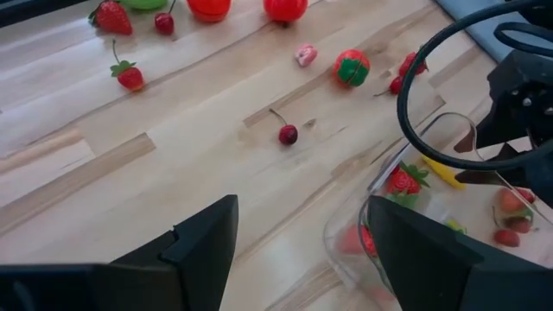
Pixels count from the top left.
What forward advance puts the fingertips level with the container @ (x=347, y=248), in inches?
6.2 in

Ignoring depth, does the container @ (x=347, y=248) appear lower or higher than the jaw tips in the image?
lower

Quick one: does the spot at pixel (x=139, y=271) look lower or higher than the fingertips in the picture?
lower

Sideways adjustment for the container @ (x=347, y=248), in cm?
right 6.5 cm

